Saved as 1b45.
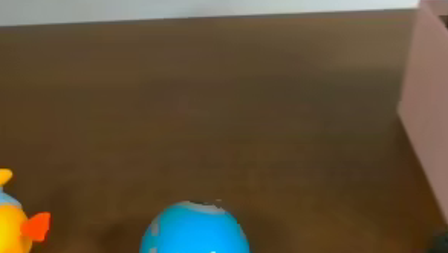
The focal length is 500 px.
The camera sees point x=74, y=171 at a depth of 378 millimetres.
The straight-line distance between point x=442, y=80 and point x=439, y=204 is 84 millimetres.
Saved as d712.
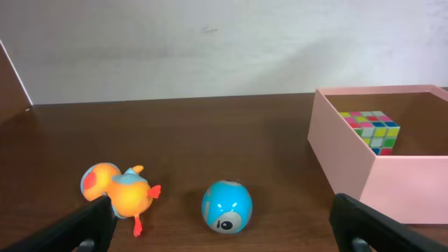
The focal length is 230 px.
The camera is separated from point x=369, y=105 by 386 millimetres.
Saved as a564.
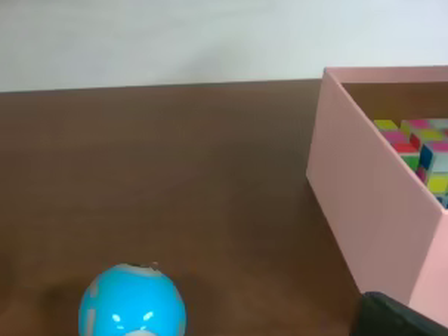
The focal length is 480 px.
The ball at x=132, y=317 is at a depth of 239 millimetres.
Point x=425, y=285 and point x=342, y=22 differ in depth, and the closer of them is point x=425, y=285.
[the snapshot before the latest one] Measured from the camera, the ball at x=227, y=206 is 241 millimetres away.
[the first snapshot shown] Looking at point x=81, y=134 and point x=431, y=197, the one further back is point x=81, y=134.
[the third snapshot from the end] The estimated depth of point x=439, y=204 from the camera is 350 millimetres.
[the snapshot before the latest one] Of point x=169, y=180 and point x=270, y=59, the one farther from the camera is point x=270, y=59.
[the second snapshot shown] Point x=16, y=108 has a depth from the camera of 583 millimetres.
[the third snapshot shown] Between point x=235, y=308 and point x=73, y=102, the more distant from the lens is point x=73, y=102.
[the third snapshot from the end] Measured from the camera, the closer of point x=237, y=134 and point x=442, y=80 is point x=442, y=80.
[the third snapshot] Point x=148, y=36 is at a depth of 578 millimetres.
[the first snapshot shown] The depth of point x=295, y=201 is 351 millimetres.
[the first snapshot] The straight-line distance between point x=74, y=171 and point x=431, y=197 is 259 millimetres.
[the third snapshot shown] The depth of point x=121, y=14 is 557 millimetres.
